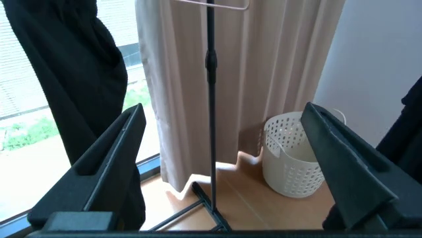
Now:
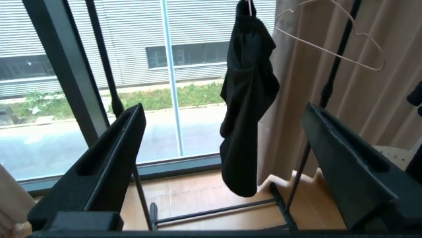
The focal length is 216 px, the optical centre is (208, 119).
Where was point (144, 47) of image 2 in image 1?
out of view
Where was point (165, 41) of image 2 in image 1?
out of view
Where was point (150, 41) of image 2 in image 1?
out of view
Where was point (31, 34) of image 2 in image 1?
out of view
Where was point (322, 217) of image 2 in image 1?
[251, 203]
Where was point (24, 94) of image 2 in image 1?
out of view
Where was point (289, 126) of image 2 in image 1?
[194, 115]
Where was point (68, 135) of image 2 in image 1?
out of view
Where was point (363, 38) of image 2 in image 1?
out of view
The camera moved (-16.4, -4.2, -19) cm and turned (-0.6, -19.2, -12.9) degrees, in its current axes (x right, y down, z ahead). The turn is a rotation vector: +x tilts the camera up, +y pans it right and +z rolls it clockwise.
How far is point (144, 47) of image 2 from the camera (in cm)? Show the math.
In image 1: out of view, so can't triangulate
Depth by eye ≈ 106.0 cm
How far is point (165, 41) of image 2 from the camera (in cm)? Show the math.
In image 1: out of view, so can't triangulate
Depth by eye ≈ 105.3 cm
